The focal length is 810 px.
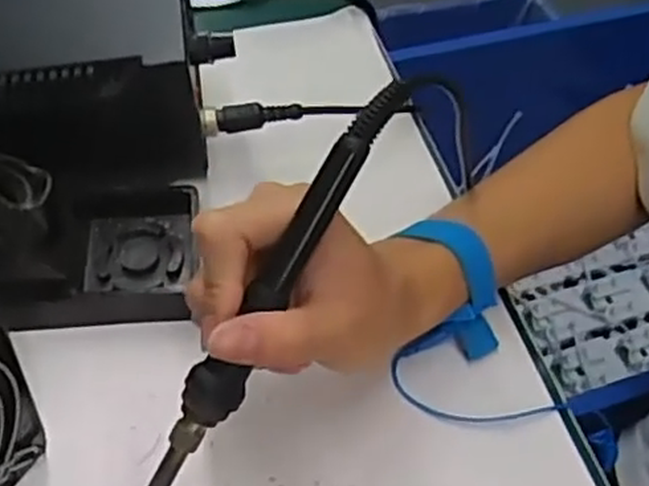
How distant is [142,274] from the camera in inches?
16.51

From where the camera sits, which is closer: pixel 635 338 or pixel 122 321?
pixel 122 321

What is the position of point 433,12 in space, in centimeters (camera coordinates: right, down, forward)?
(16.4, -34.5, 122.0)

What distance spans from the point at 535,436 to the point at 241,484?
0.460ft

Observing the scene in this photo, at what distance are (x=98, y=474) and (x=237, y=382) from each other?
100 millimetres

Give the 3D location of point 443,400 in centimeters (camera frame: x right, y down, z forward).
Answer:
(5.7, 7.6, 39.0)

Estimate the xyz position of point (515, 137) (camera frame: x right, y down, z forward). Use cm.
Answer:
(21.3, -11.8, 90.7)

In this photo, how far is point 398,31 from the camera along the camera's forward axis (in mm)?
1209

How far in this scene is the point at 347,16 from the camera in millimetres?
556

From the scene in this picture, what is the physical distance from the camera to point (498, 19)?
1247 mm

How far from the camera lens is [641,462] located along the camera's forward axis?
0.533 metres

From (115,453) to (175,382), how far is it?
44 millimetres

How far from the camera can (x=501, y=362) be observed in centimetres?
40.3

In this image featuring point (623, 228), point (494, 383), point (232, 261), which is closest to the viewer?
point (232, 261)

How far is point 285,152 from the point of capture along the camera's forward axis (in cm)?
49.2

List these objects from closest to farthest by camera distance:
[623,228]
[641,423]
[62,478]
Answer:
[62,478] < [623,228] < [641,423]

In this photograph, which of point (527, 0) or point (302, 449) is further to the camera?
point (527, 0)

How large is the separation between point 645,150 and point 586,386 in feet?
1.465

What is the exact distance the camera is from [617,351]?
86.3cm

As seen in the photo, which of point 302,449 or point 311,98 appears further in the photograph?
point 311,98

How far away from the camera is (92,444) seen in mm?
370

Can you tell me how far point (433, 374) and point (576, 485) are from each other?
0.270 feet

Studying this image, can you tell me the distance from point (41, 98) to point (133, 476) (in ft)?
0.629
